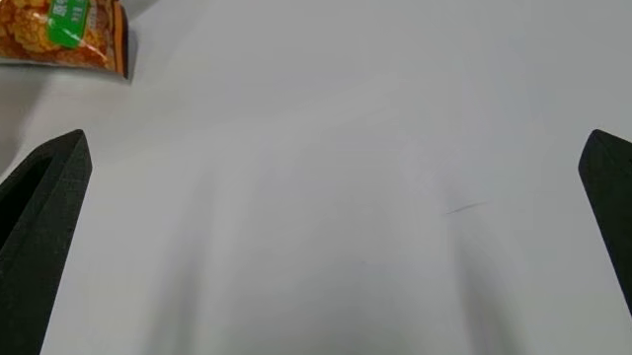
In this picture, how far from the camera is the spot at pixel [456, 303] (centimetres)? A rough figure will do. Answer in JSON.
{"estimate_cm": 26}
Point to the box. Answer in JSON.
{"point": null}
Depth estimate for the spot at pixel [388, 5], please. Answer in centimetres. A rough figure will do. Answer in JSON.
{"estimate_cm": 44}
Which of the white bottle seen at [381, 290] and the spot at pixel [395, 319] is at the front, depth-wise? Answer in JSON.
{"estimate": null}
Camera-to-orange snack packet range (centimetres)? A rough figure will do. Answer in JSON.
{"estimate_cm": 33}
Who is nearer to the camera, the spot at pixel [414, 147] or the white tabletop seen at [391, 47]? Answer in JSON.
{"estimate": "spot at pixel [414, 147]"}
